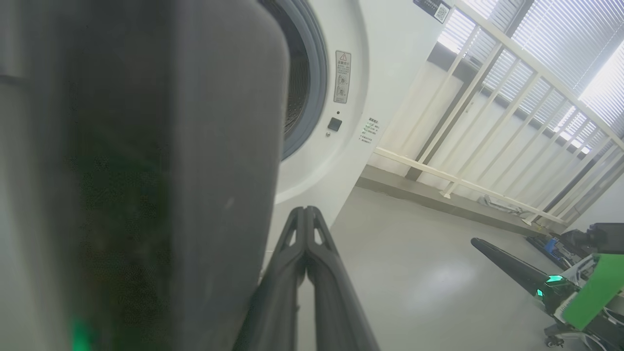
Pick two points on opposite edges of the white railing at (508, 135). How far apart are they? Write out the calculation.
True span ≈ 75.3 cm
Endpoints: (475, 190), (549, 70)
Span in the image = sqrt((549 - 475)^2 + (190 - 70)^2) = 141 px
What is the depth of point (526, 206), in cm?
164.5
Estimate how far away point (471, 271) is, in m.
1.07
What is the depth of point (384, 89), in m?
0.41
